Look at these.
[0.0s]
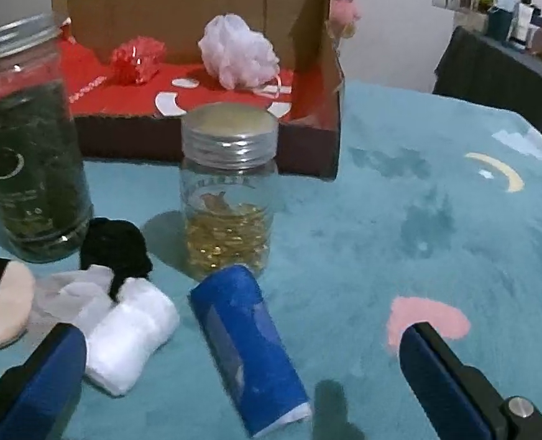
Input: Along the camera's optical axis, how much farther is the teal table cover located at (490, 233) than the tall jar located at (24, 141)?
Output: about 8.8cm
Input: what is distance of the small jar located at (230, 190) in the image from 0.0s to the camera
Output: about 15.3cm
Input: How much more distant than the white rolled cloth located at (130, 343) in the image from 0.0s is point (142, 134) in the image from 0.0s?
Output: about 11.6cm
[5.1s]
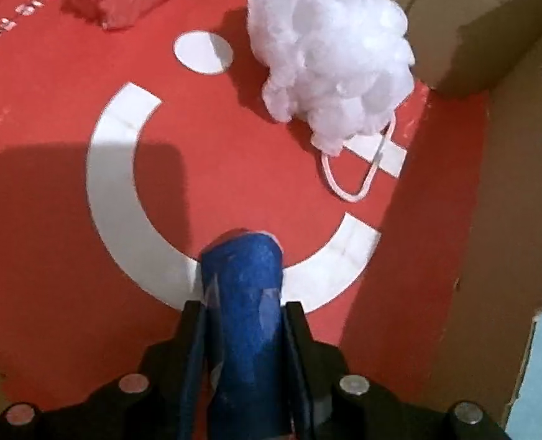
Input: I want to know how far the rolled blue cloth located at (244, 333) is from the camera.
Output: about 10.8cm
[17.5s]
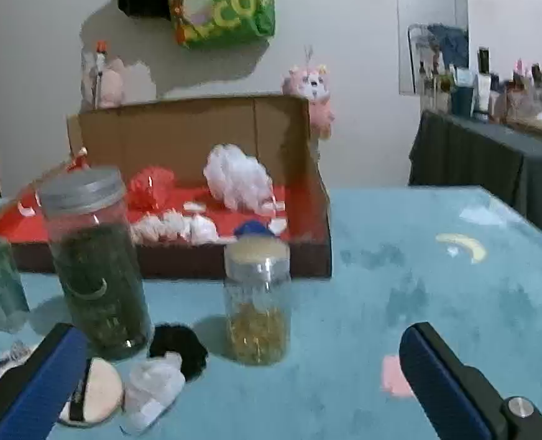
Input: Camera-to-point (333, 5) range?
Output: about 117.2cm
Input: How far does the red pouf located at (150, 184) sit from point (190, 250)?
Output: about 18.9cm
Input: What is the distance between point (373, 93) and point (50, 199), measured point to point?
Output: about 128.8cm
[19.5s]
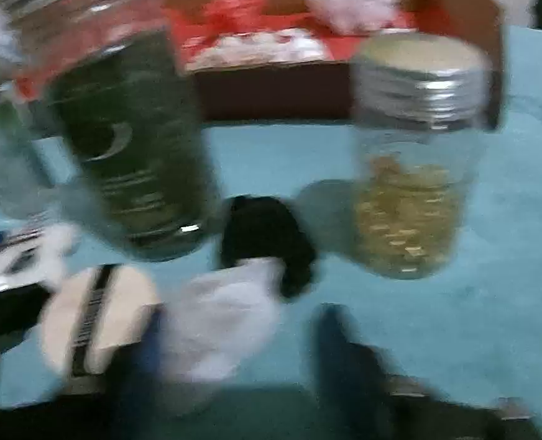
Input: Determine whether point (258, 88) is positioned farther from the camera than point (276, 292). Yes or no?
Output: yes
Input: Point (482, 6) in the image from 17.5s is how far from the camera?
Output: about 113.0cm
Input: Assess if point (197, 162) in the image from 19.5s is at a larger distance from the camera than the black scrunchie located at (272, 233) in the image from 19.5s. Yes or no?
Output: yes
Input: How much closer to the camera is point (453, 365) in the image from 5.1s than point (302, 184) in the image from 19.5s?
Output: 7.5cm
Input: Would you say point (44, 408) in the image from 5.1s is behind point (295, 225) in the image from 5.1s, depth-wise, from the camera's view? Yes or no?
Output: no
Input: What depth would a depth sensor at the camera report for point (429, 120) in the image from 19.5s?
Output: about 9.4cm
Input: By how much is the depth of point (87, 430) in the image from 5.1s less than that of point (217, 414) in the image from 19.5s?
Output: 4.9cm
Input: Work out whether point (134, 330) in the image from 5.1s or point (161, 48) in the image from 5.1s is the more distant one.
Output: point (161, 48) in the image from 5.1s
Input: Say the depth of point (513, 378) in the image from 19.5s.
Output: about 9.9cm
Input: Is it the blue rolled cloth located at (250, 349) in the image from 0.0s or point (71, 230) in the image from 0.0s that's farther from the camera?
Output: point (71, 230) in the image from 0.0s
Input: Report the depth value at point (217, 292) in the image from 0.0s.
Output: about 16.0cm
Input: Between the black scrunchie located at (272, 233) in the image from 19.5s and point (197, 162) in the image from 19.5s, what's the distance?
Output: about 4.6cm
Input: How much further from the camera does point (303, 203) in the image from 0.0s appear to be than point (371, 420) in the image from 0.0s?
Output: about 11.2cm
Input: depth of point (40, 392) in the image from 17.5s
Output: about 7.3cm
